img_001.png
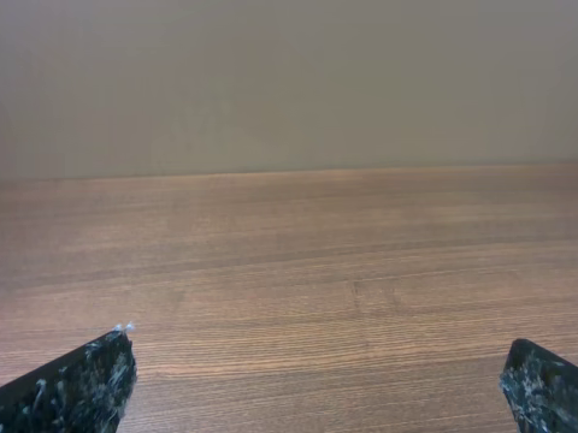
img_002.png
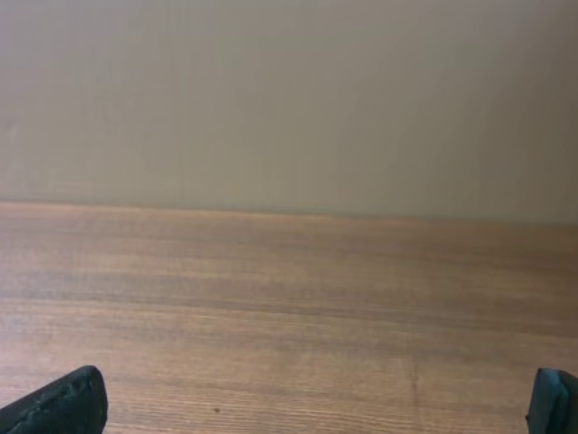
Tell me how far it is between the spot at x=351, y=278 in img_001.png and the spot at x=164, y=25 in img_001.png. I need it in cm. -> 41.0
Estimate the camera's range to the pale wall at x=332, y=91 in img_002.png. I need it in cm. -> 57.3
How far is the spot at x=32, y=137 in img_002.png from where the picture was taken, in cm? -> 64.8
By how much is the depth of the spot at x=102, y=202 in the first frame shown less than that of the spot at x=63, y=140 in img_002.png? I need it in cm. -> 8.9
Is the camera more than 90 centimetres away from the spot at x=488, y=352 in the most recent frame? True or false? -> false
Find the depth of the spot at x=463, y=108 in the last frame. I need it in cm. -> 56.1
